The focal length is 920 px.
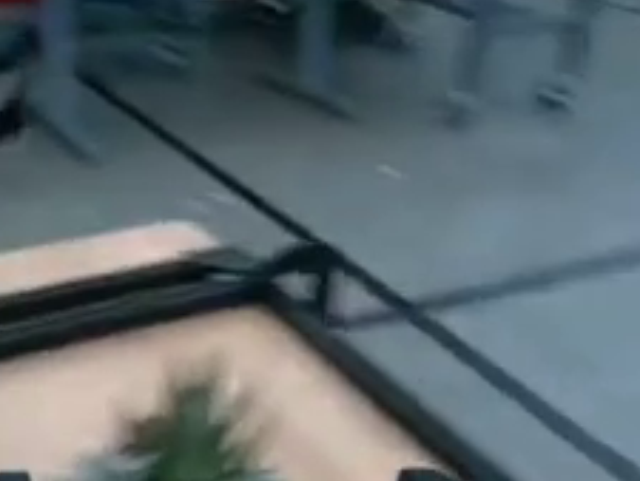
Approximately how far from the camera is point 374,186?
10.685ft

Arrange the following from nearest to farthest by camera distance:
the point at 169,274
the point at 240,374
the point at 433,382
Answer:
the point at 240,374 → the point at 169,274 → the point at 433,382

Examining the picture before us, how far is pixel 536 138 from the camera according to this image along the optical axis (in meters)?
3.800

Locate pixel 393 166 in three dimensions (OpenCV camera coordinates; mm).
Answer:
(238, -252, 3431)

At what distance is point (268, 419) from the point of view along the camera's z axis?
0.676 metres

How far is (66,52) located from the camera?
11.500ft

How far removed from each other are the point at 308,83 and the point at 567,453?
7.699ft

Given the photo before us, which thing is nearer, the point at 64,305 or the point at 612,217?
the point at 64,305

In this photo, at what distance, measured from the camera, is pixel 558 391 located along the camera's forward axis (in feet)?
7.444

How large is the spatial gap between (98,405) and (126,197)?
2.378 m

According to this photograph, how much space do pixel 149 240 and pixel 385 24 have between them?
403.8cm

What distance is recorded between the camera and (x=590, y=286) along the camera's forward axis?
9.087 feet

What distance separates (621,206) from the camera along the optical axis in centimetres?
326.8

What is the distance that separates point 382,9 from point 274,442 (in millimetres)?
4235

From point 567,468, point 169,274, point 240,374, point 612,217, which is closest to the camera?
point 240,374

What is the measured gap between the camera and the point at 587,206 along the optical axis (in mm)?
3248

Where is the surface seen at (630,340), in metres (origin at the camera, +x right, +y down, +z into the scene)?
(0.761, 0.261, 2.518)

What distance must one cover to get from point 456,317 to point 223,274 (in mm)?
1758

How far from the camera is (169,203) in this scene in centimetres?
299.0

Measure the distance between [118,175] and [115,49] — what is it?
109.5cm

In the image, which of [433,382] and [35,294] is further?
[433,382]

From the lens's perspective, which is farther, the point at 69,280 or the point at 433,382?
the point at 433,382

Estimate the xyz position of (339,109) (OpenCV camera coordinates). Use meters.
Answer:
(0.057, -0.522, 3.928)
